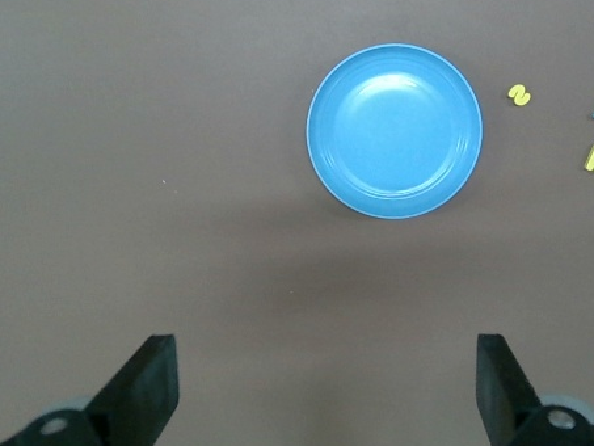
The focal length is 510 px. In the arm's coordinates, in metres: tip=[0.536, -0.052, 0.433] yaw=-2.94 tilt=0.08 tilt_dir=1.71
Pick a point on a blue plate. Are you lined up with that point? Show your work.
Blue plate: at (394, 131)
Spot straight below the gripper: (353, 147)
Offset right in the image ~ 0.046 m
Offset up in the image ~ 0.016 m
Image right, in the arm's axes = (cos(yaw), sin(yaw)) = (cos(-2.94), sin(-2.94)) = (-0.980, -0.200)
Image up, in the arm's axes = (-sin(yaw), cos(yaw)) = (0.200, -0.980)
Move = offset right * image right + offset up * image up = 0.046 * (-0.980, -0.200) + 0.016 * (0.200, -0.980) = (-0.042, -0.025) m
New position = tip + move = (0.536, -0.052) + (-0.042, -0.025) = (0.494, -0.077) m
Distance to move = sqrt((-0.042)**2 + (-0.025)**2) = 0.049 m
Lined up (within 0.02 m)? 0.049 >= 0.02, so no
